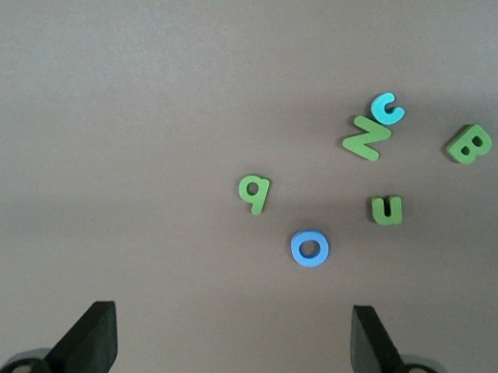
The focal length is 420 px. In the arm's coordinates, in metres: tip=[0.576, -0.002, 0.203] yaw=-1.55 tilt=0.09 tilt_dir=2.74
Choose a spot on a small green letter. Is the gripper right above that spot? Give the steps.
Small green letter: at (255, 197)
Going straight down, the gripper lands at: (256, 201)
Gap right in the image ≈ -0.001 m
Gap up in the image ≈ 0.003 m
Image right, in the arm's axes = (cos(yaw), sin(yaw)) = (cos(-1.55), sin(-1.55)) = (0.021, -1.000)
Image up, in the arm's axes = (-sin(yaw), cos(yaw)) = (1.000, 0.021)
Move = gap right · image right + gap up · image up = -0.001 · (0.021, -1.000) + 0.003 · (1.000, 0.021) = (0.003, 0.001) m
Target = tip + move = (0.576, -0.002) + (0.003, 0.001) = (0.579, -0.001) m
Distance to move = √(0.003² + 0.001²) = 0.003 m
Lined up (within 0.02 m)? 0.003 < 0.02, so yes
